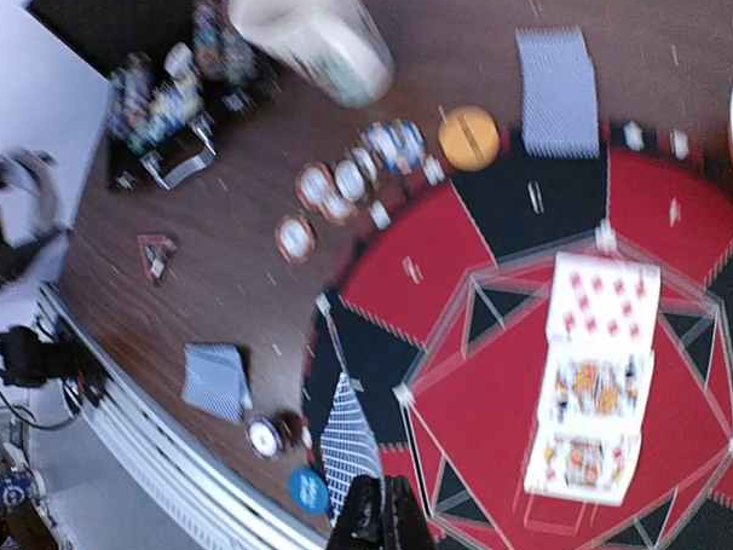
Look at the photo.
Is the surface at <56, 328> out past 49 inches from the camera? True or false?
false

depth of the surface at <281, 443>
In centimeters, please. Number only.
35.4

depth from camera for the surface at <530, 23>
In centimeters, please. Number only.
30.7

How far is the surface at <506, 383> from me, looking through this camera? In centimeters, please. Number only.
29.8

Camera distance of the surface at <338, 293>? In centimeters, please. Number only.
36.3

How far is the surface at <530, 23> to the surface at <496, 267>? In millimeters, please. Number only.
229

